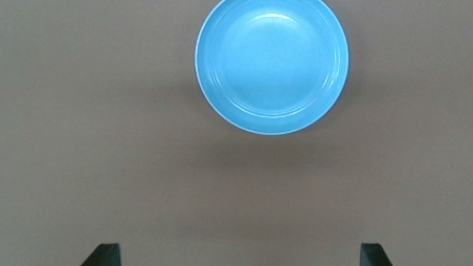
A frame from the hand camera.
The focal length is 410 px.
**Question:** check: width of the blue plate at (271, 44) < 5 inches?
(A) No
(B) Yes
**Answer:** A

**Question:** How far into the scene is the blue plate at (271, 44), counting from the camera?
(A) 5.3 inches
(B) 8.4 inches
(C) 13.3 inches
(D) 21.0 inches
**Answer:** D

